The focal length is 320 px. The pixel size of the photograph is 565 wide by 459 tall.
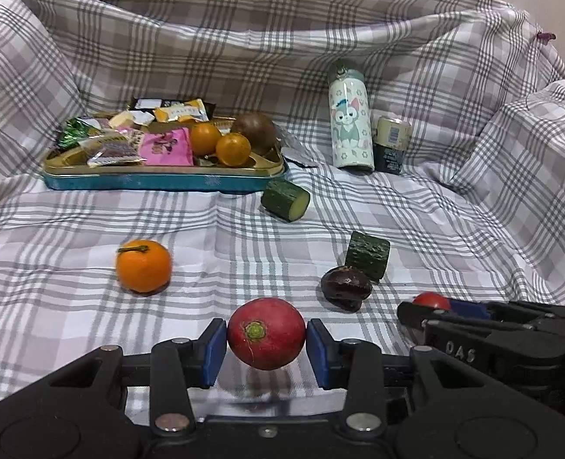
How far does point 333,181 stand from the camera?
1.411ft

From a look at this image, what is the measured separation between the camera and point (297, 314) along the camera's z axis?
143 millimetres

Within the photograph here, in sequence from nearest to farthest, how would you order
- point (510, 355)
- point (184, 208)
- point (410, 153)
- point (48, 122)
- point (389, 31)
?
point (510, 355) < point (184, 208) < point (48, 122) < point (389, 31) < point (410, 153)

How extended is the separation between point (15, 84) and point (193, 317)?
0.391 meters

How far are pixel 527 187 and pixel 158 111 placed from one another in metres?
0.574

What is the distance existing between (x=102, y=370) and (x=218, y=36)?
1.539 feet

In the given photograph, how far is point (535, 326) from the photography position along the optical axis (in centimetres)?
14.6

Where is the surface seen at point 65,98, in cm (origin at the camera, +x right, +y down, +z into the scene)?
(-32.8, -20.8, 38.7)

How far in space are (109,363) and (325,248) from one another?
249 millimetres

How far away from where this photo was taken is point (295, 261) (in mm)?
286

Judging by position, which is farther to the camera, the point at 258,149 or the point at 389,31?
the point at 389,31

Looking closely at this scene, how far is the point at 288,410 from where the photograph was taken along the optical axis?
0.529ft

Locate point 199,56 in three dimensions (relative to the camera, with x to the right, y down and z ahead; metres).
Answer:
(-0.124, -0.268, 0.437)

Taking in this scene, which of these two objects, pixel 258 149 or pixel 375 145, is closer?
pixel 258 149

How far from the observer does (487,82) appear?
45.5cm

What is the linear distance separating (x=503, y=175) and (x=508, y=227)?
0.087 m

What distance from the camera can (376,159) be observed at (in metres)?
0.511

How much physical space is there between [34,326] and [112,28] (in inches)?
16.72

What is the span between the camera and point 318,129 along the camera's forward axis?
0.543 metres

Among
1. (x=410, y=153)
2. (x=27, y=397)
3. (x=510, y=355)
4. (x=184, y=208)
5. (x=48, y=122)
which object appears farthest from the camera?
(x=410, y=153)

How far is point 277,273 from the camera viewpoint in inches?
10.53

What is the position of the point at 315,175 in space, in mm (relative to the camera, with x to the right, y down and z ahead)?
(43, -69, 415)

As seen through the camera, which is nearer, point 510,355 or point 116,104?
point 510,355
